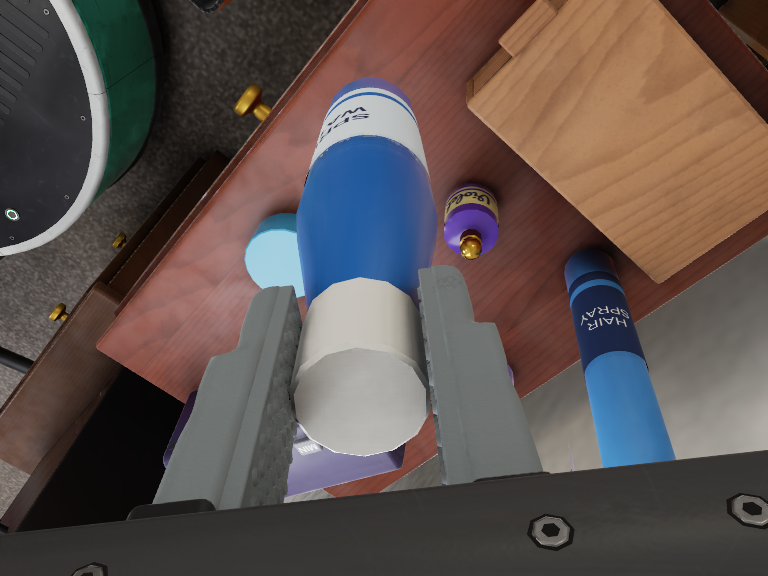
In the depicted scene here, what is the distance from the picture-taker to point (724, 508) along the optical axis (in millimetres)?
69

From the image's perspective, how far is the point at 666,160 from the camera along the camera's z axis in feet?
1.414

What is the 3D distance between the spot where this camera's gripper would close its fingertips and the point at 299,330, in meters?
0.017

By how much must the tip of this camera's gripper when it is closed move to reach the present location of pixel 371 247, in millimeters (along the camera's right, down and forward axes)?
(2, -16, 4)

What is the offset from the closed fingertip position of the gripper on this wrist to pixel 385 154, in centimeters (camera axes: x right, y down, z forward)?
(0.6, -5.0, 5.3)

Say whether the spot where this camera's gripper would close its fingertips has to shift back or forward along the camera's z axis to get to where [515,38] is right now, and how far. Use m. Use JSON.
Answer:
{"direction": "forward", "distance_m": 0.234}

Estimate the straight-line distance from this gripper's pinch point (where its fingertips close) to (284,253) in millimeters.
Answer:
376

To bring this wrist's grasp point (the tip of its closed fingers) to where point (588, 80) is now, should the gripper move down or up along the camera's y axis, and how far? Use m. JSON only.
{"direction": "up", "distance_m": 0.135}

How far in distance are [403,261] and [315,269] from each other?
0.023 meters

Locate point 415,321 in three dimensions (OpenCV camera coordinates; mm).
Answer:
(7, 8, 150)

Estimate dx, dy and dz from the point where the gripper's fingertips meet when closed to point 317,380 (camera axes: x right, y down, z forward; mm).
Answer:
(-8, 13, -32)

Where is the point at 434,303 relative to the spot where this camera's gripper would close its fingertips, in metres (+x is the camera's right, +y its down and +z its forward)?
(0.017, -0.002, -0.022)

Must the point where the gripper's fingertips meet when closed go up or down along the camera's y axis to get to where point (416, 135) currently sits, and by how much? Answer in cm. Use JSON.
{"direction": "up", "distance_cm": 7.0}

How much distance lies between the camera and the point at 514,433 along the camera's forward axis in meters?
0.101

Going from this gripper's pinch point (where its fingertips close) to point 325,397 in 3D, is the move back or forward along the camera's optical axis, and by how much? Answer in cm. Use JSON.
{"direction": "back", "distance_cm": 3.0}

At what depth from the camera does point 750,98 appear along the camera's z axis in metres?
0.449

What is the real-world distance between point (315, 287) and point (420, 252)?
0.112ft

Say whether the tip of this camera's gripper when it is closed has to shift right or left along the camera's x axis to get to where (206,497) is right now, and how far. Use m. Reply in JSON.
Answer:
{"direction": "left", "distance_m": 0.021}

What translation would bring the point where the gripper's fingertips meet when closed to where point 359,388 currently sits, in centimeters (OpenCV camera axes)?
(0.1, 1.5, -3.1)

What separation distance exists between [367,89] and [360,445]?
214 mm
